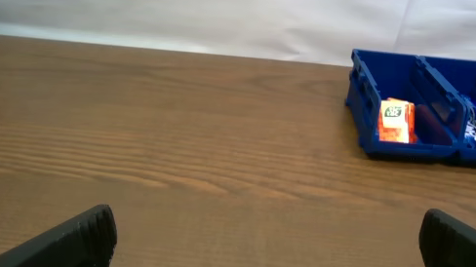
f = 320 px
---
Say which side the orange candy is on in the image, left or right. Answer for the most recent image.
right
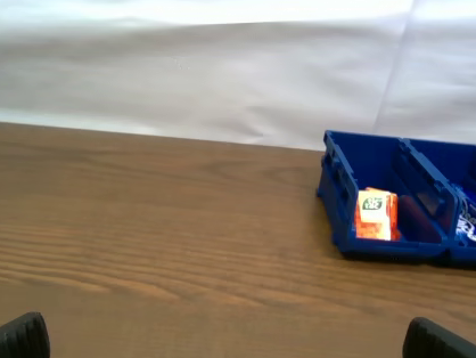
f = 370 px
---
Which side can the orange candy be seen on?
right
